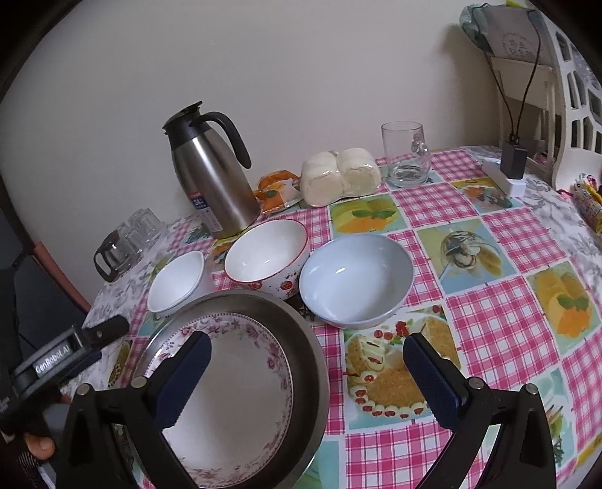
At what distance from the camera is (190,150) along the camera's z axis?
13.44 inches

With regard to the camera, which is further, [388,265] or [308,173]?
[308,173]

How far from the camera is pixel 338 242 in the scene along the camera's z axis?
25.7cm

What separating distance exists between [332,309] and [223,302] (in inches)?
4.68

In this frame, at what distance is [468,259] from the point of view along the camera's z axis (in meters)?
0.240

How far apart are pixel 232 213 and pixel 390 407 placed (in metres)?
0.409

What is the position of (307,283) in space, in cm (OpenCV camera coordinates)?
(0.2, 1.9, 23.5)

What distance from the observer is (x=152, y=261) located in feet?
1.676

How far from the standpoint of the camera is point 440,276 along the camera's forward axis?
0.793 feet

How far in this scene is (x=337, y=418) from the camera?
6.89 inches

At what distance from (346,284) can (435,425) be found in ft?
0.576

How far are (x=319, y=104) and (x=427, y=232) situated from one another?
39.2 centimetres

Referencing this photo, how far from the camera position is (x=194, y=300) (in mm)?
253

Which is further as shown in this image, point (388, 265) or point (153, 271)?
point (153, 271)

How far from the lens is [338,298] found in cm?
24.7

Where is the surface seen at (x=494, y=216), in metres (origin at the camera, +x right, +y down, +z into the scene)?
(0.298, -0.076, 0.268)
